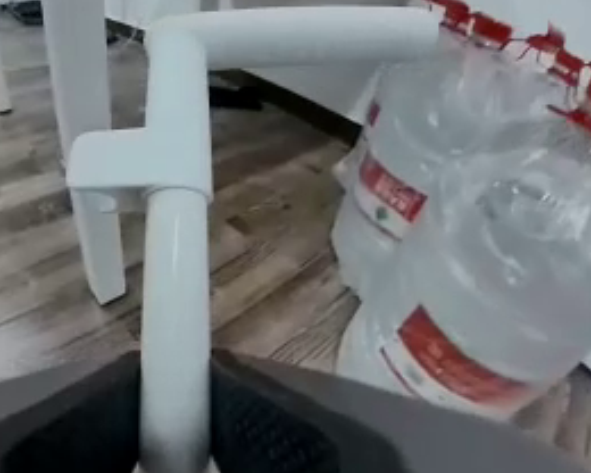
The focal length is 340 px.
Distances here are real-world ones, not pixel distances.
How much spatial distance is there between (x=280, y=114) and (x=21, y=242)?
984mm

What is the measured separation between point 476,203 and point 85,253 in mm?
486

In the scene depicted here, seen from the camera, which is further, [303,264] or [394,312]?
[303,264]

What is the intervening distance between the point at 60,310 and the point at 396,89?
0.658m

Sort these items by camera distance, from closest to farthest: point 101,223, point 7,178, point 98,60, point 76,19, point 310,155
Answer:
1. point 76,19
2. point 98,60
3. point 101,223
4. point 7,178
5. point 310,155

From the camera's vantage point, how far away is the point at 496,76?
1.425 ft

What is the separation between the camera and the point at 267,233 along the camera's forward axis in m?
0.755

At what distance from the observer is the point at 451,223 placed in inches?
13.07

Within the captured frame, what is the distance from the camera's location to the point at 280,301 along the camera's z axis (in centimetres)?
63.3

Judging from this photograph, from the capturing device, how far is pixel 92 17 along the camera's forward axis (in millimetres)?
235

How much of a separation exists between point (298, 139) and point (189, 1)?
884mm

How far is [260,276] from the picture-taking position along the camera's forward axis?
662mm

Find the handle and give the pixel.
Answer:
[173,253]

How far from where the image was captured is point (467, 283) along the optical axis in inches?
12.76

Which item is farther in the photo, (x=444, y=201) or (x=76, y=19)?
(x=444, y=201)

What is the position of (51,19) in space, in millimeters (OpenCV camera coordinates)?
(-211, -198, 218)

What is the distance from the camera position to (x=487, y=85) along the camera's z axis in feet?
1.435

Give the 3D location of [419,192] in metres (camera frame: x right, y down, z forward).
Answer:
(0.193, -0.065, 0.547)
